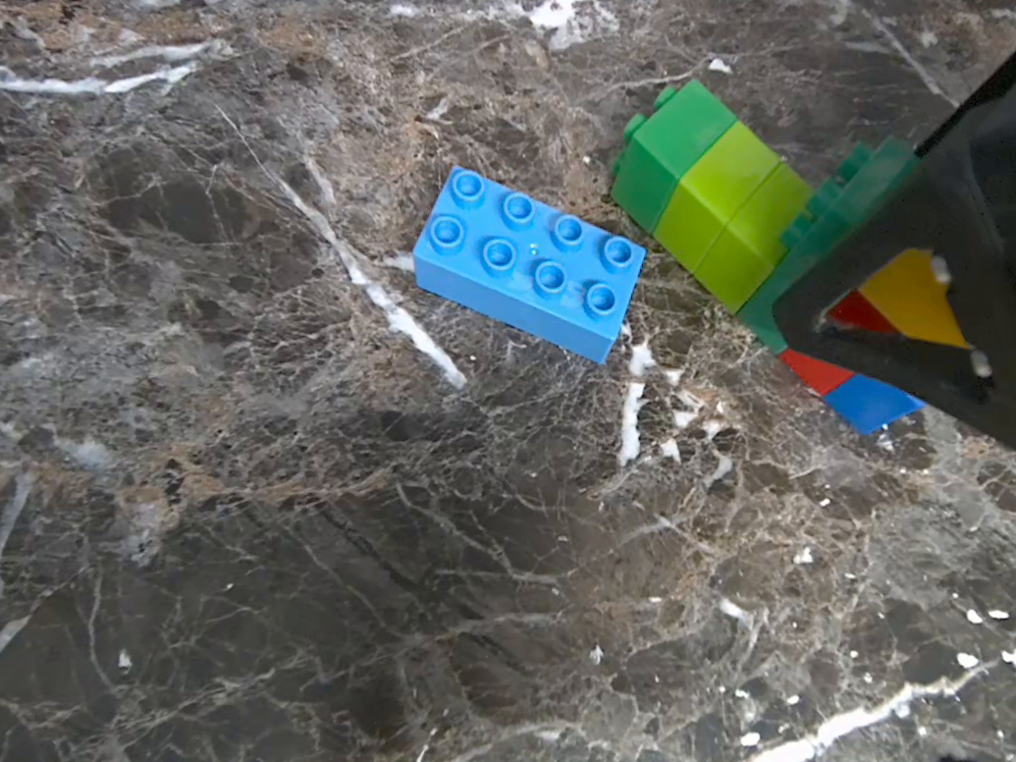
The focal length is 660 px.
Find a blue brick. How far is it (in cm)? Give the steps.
Pixel: (508, 256)
Edges: (428, 221), (626, 309)
Apparent size = √((626 − 428)² + (309 − 221)²) = 217 px
Actual size ≈ 6.1 cm
Depth = focal length × actual size / apparent size = 660 × 6.1 / 217 = 18.6 cm
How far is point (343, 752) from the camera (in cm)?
16.9
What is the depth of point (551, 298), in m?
0.19
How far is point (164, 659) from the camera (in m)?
0.17
